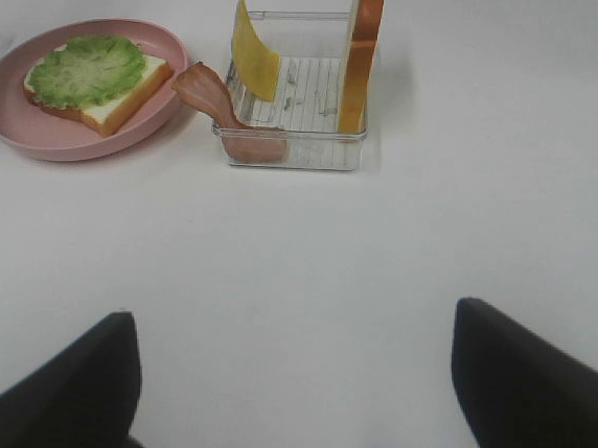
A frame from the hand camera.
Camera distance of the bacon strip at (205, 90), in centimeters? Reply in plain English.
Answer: From the viewpoint of this photo, the bacon strip at (205, 90) is 43.7 cm away.
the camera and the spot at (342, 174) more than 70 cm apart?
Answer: no
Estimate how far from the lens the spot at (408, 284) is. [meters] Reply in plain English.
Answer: Seen from the camera, the spot at (408, 284) lies at a depth of 0.396 m.
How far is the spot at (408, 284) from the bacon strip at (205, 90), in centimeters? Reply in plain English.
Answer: Going straight from the spot at (408, 284) to the bacon strip at (205, 90) covers 22.9 cm.
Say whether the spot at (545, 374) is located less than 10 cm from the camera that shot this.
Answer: yes
